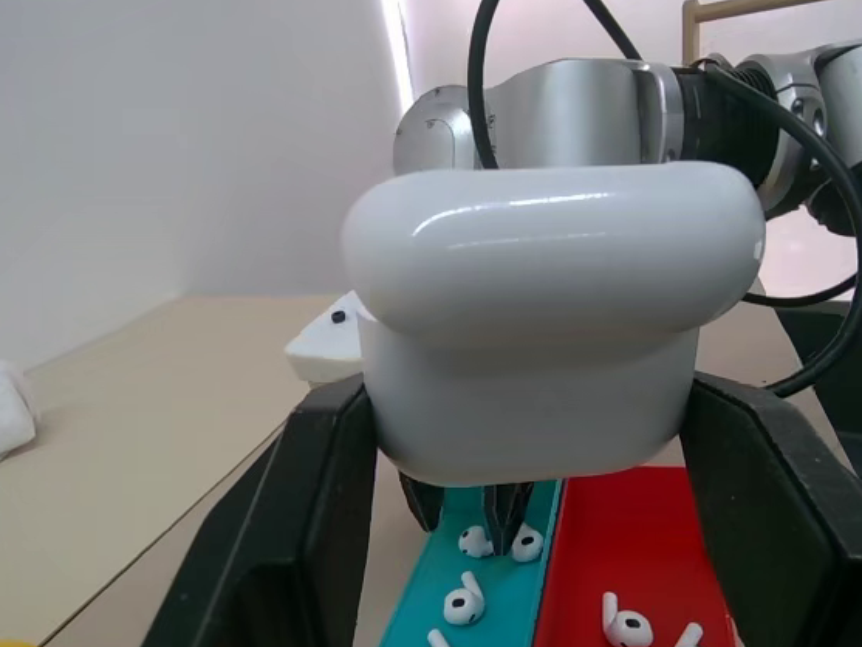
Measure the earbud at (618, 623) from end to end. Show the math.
Real size: about 2.3 cm
Opposite edges: (602, 611), (649, 646)
Apparent size = sqrt((649 - 602)^2 + (646 - 611)^2) = 59 px
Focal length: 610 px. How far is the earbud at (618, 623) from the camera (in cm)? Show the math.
Depth = focal length * real size / apparent size = 610 * 2.3 / 59 = 23.8 cm
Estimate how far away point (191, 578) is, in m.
0.060
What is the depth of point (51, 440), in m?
0.493
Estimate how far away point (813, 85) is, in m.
0.240
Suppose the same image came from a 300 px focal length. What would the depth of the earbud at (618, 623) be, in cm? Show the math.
Depth = focal length * real size / apparent size = 300 * 2.3 / 59 = 11.7 cm
